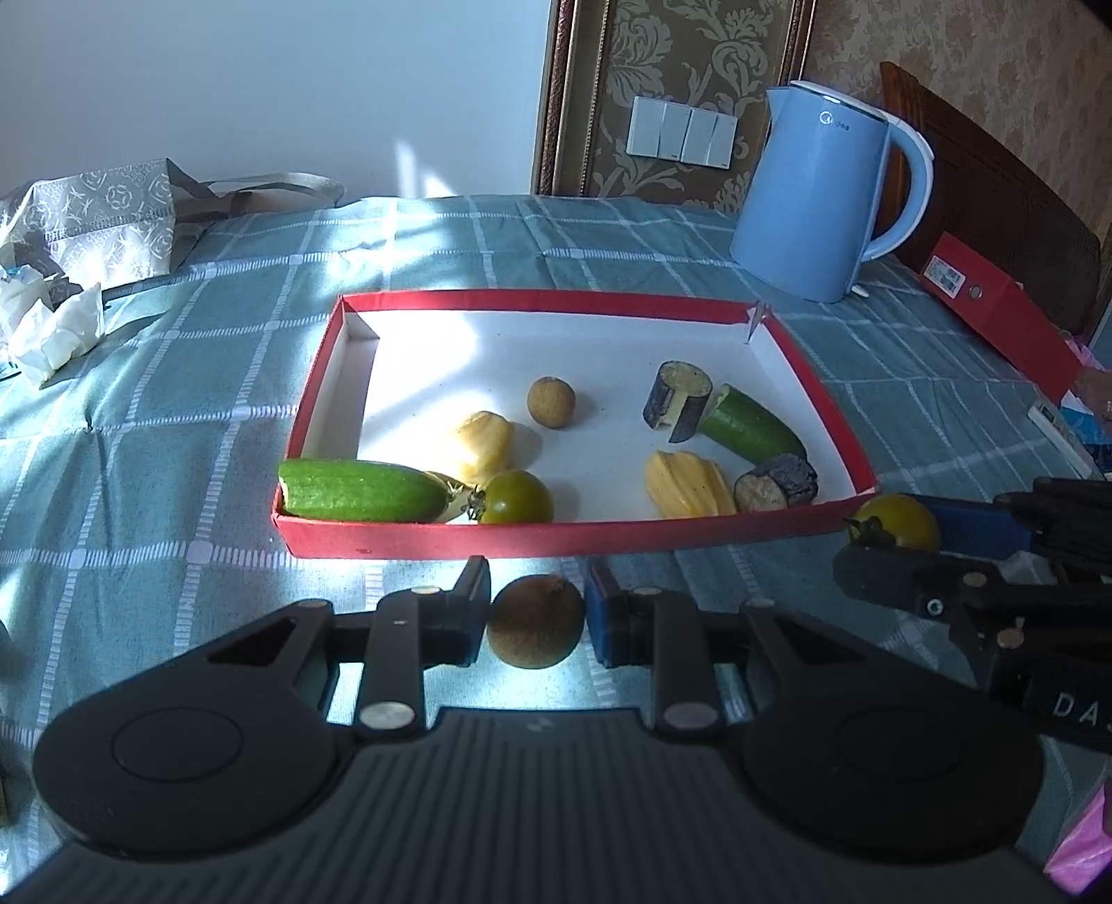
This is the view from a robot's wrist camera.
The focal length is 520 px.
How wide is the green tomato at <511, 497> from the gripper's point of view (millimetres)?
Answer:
23 millimeters
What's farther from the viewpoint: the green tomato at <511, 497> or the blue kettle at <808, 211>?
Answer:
the blue kettle
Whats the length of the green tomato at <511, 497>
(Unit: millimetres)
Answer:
35 millimeters
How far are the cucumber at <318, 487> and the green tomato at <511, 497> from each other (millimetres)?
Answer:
84 millimeters
